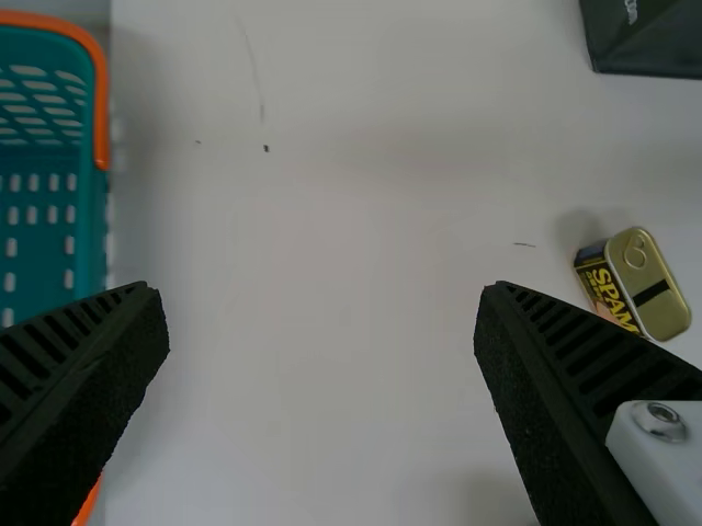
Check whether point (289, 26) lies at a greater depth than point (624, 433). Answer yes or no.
yes
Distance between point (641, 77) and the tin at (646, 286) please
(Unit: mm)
About 255 mm.
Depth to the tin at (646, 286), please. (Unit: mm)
Approximately 363 mm.
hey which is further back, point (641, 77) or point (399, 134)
Point (641, 77) is deeper.
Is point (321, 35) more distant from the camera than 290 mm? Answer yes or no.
yes
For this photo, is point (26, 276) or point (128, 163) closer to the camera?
Point (128, 163) is in front.
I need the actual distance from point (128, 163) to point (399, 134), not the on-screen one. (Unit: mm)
Looks like 240 mm.
